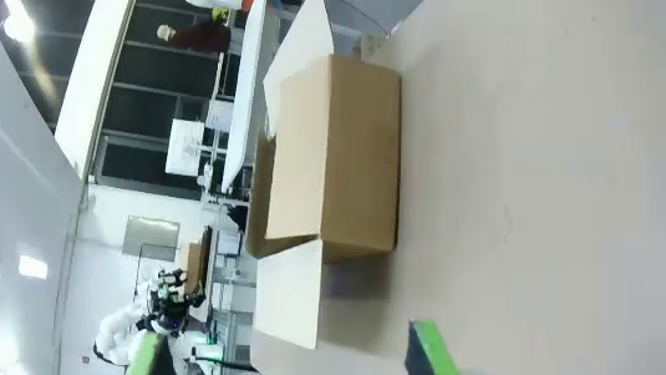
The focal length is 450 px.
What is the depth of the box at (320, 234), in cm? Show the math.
Actual size ≈ 36.5 cm
Opposite edges: (308, 346), (341, 58)
Size in pixels = sqrt((341 - 308)^2 + (346 - 58)^2) = 290 px
Distance from the camera = focal length * actual size / size in pixels = 450 * 36.5 / 290 = 56.6 cm
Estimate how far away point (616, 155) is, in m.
0.247
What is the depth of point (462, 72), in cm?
45.4
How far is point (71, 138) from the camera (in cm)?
453.2
